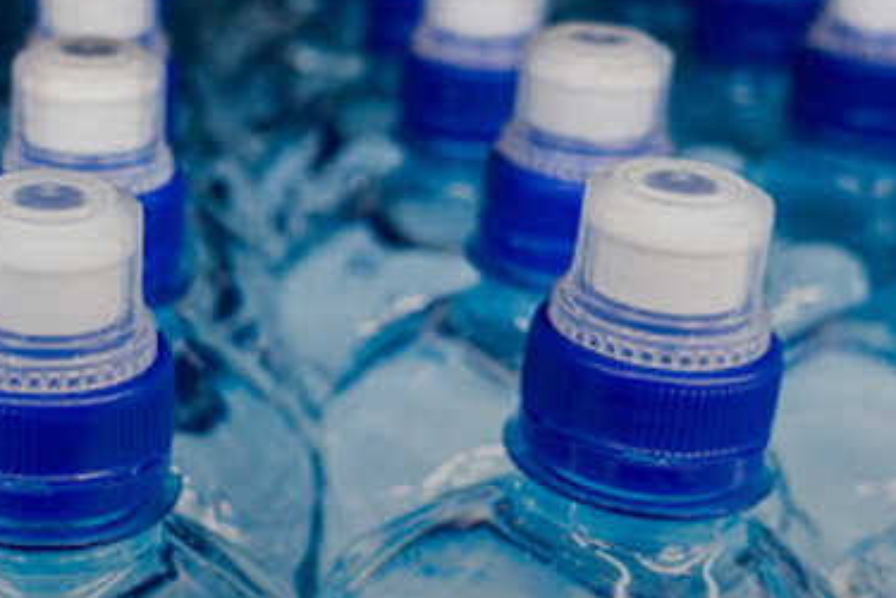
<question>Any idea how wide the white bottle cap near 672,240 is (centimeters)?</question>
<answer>2.2 centimeters</answer>
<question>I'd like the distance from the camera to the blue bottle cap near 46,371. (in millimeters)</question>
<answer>318 millimeters</answer>
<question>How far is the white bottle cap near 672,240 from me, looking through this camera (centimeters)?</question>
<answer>32.9 centimeters</answer>
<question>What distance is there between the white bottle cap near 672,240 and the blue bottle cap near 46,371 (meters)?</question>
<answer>0.077 meters</answer>
